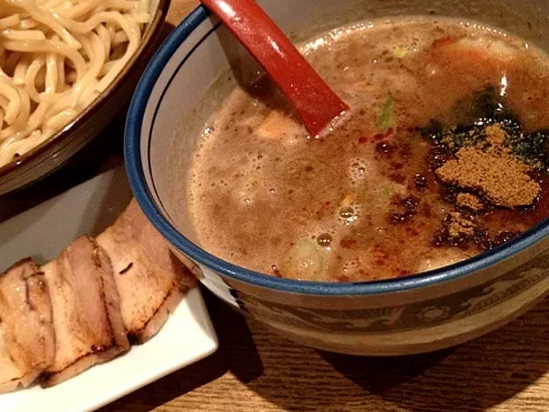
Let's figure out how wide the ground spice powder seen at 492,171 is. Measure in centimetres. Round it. That'd be about 3 centimetres.
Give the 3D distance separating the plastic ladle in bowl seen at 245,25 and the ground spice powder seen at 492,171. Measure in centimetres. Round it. Best guess: 10 centimetres.
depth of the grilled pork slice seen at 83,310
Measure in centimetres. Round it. About 38 centimetres from the camera.
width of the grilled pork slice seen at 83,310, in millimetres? Around 25 millimetres across.
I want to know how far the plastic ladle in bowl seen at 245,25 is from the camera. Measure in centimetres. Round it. Around 36 centimetres.
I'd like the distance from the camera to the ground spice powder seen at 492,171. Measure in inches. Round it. It's about 13 inches away.
